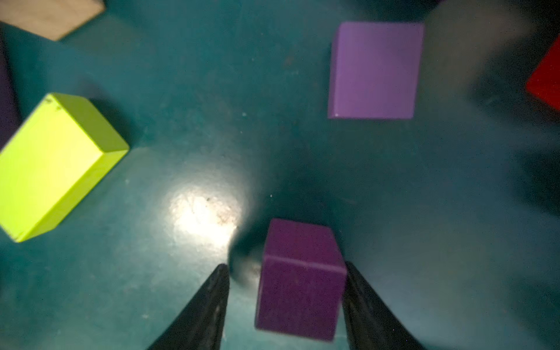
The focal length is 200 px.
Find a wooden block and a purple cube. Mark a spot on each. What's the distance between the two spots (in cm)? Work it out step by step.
Wooden block: at (49, 18), depth ≈ 8.0 cm
Purple cube: at (304, 267), depth ≈ 6.6 cm
Difference across the image ≈ 13.5 cm
Depth difference = 8.0 − 6.6 = 1.4 cm
Distance = √(difference across the image² + depth difference²) = √(13.5² + 1.4²) = 13.6 cm
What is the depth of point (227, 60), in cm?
8.7
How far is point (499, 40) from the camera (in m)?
0.080
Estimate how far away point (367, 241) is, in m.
0.095
